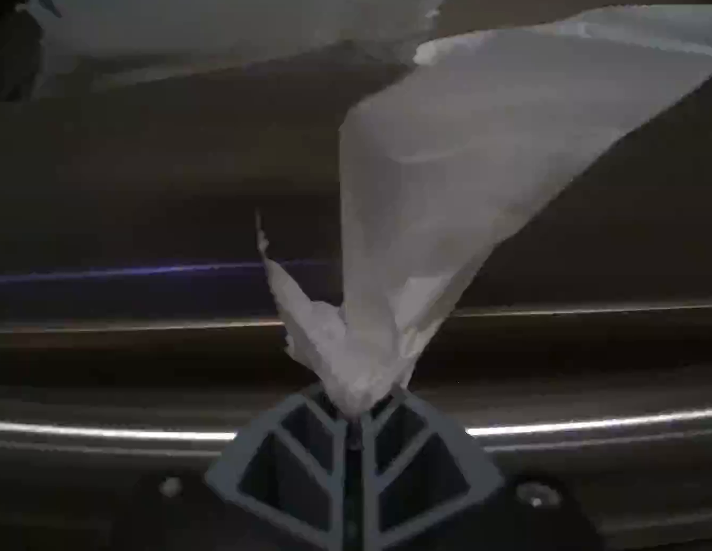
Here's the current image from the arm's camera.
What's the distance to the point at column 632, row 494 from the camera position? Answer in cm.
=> 10.9 centimetres
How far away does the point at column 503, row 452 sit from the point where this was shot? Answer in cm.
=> 11.4 centimetres
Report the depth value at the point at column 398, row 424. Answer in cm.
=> 10.5 centimetres
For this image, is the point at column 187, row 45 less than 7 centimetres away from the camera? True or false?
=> False
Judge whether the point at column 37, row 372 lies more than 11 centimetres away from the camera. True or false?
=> True
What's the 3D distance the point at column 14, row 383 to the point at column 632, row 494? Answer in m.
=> 0.211 metres
